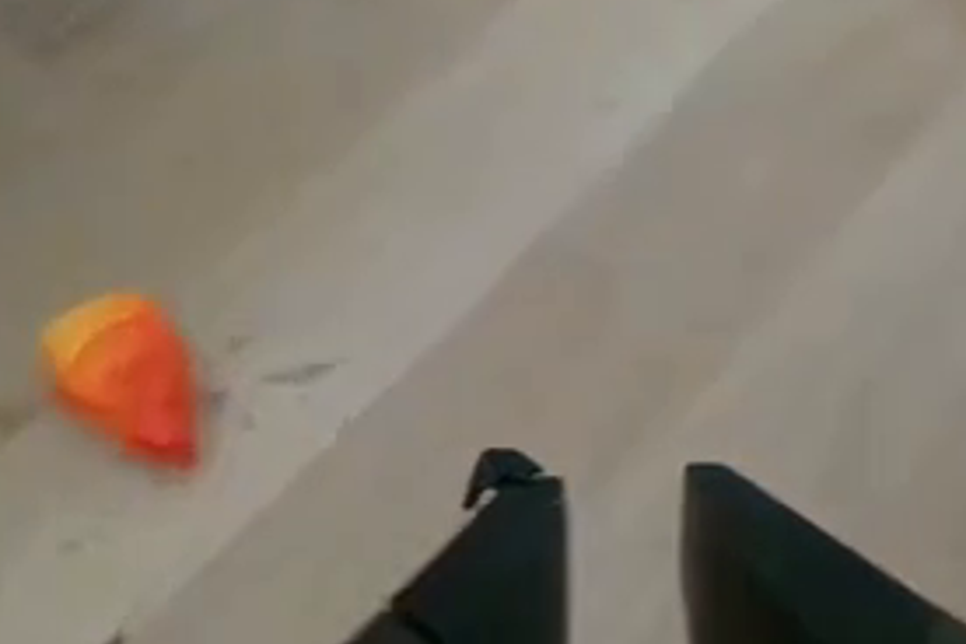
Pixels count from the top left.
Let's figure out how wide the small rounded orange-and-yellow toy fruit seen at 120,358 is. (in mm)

25 millimetres.

